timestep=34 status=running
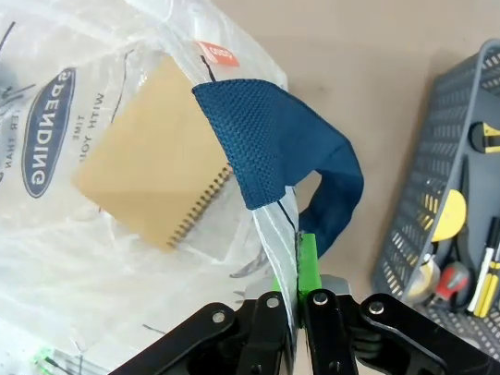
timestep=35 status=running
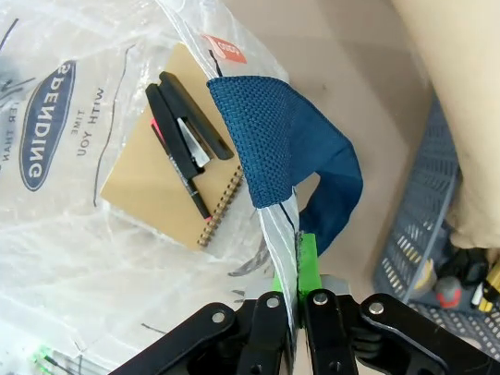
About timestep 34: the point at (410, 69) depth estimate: 36.0 centimetres
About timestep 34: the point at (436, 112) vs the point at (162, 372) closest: The point at (162, 372)
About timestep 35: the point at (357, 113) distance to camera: 36.9 centimetres
